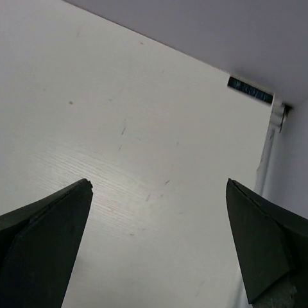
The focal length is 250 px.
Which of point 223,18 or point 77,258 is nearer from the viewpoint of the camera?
point 77,258

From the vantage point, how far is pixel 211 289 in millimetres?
410

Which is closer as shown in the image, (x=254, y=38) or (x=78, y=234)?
(x=78, y=234)

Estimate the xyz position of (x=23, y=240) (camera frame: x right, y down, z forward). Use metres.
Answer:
(-0.042, 0.028, 0.082)

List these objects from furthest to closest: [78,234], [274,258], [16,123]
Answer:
1. [16,123]
2. [78,234]
3. [274,258]

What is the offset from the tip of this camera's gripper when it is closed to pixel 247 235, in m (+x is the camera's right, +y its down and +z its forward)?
(0.038, 0.017, -0.042)

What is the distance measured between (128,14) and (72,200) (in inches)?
20.82

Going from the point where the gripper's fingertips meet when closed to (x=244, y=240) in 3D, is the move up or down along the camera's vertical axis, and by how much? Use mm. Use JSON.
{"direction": "down", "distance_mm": 21}

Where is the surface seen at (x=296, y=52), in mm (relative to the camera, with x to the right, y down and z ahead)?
(270, -192, 458)

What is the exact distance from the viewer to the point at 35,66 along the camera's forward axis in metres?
0.495

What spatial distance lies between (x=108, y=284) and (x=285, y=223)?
14.89 inches

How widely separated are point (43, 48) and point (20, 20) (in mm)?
80

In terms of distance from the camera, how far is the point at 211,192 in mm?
467

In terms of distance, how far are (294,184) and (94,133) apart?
15.37 inches

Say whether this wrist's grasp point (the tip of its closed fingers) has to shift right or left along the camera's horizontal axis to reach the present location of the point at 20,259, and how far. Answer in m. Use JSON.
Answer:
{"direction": "left", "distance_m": 0.045}

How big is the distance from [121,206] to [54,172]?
127mm

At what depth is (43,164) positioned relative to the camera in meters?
0.438

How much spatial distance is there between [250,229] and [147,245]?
1.125ft

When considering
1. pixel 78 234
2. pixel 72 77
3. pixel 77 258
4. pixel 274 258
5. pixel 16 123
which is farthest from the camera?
pixel 72 77

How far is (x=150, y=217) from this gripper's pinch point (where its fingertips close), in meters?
0.301

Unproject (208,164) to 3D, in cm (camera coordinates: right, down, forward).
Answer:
(10.6, 1.9, 48.4)

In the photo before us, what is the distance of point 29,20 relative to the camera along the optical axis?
1.727ft

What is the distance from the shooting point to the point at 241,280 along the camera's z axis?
42.5 cm

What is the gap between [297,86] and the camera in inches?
20.61

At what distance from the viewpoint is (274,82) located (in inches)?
21.38

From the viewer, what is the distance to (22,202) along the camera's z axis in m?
0.414

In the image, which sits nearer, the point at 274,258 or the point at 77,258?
the point at 274,258
